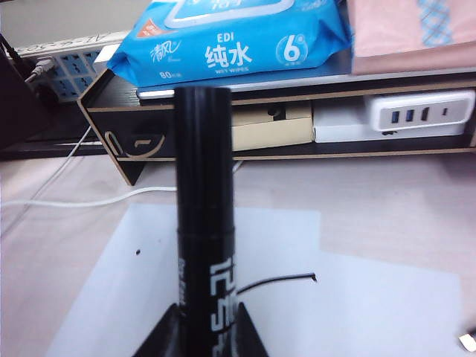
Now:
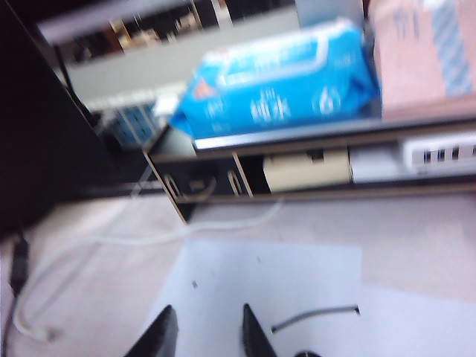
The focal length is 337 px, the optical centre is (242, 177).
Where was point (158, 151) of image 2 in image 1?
[96, 101]
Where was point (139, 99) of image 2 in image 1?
[80, 44]
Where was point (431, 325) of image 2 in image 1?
[388, 292]
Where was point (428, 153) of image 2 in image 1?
[397, 113]
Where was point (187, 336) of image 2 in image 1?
[127, 308]
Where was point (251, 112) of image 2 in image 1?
[206, 58]
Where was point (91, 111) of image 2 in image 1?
[21, 55]
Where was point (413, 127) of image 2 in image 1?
[383, 82]
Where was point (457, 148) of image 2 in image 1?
[426, 107]
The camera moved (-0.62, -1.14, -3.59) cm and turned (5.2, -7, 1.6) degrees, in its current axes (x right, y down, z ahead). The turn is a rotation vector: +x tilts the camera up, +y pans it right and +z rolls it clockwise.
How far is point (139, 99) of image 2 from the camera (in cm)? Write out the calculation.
Match in image 1: (80, 44)
Lens distortion: small
Corrected for the turn = (80, 44) rotated by (-5.2, 7, -1.6) degrees = (129, 87)
Disparity in y = 87 − 99 = -12 px
Pixels from centre = 87 − 177 = -90 px
Depth = (focal length × move down − pixels from centre × move ahead) ÷ disparity = (337 × (-1.14) − (-90) × (-3.59)) ÷ (-12) = (-384.18 − 323.1) ÷ (-12) = -707.28 ÷ (-12) = 58.9 cm
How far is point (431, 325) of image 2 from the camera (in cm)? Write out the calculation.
Match in image 1: (388, 292)
Lens distortion: small
Corrected for the turn = (388, 292) rotated by (-5.2, 7, -1.6) degrees = (451, 331)
Disparity in x = 451 − 431 = 20 px
Pixels from centre = 451 − 242 = 209 px
Depth = (focal length × move right − pixels from centre × move ahead) ÷ disparity = (337 × (-0.62) − 209 × (-3.59)) ÷ 20 = (-208.94 − (-750.31)) ÷ 20 = 541.37 ÷ 20 = 27.1 cm
